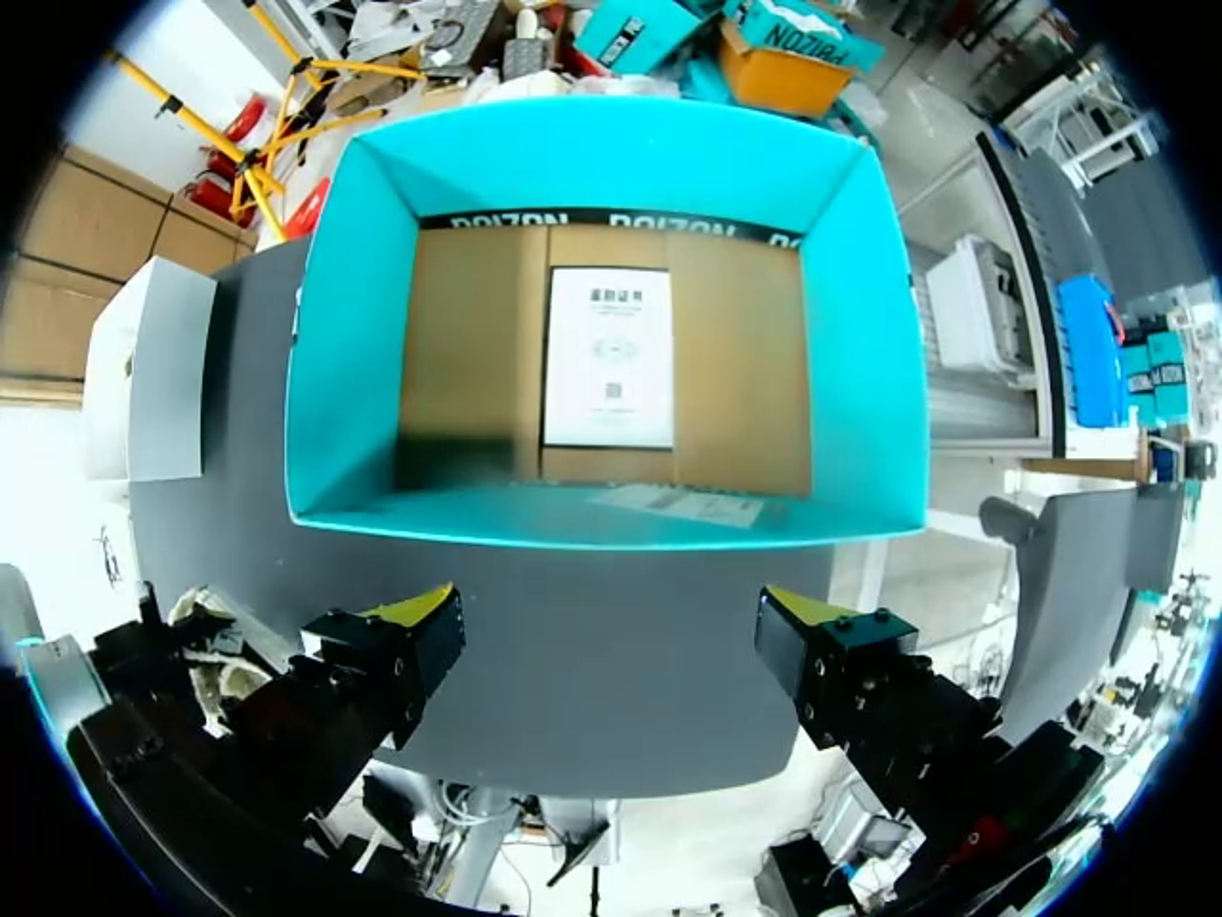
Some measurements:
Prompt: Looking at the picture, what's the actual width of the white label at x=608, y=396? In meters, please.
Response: 0.111m

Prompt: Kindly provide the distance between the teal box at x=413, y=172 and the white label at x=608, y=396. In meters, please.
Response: 0.268m

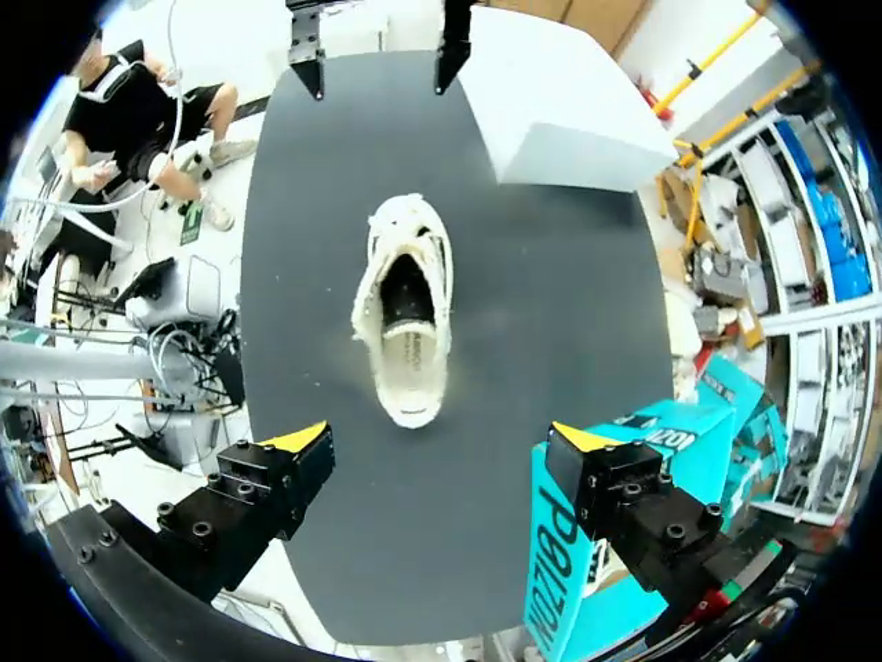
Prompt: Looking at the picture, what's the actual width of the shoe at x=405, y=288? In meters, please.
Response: 0.091m

